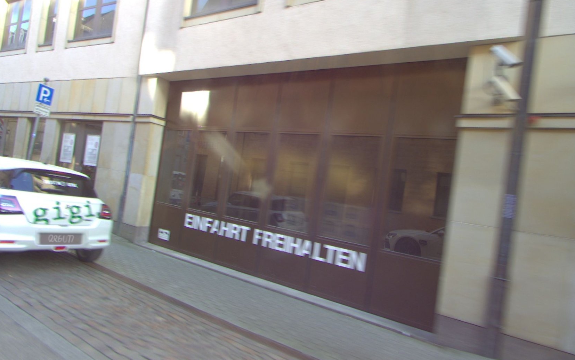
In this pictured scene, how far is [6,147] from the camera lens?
1464cm

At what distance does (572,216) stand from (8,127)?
16256mm

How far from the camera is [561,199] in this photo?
4074 millimetres

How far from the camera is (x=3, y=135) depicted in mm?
14562

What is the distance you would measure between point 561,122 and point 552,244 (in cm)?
145

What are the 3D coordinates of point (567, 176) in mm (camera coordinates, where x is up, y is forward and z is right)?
(31, 4053, 3419)

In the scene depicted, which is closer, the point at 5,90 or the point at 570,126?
the point at 570,126

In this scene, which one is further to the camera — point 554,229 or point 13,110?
point 13,110

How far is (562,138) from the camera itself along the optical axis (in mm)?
4125

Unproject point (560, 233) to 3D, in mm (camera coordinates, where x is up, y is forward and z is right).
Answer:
(-626, 4027, 3330)

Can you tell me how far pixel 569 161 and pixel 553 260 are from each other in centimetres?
118

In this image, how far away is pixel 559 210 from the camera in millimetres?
4059

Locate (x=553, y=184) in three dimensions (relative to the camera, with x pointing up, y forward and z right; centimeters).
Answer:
(-6, 411, 329)

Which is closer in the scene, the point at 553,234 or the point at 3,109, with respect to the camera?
the point at 553,234

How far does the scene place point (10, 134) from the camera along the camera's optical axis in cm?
1459

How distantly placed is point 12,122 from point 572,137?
1612cm

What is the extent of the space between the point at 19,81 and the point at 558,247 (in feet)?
51.1

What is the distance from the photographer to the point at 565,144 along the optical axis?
4.11m

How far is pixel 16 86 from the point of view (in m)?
12.5

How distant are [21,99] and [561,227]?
15.2m

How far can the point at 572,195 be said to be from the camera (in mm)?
4008
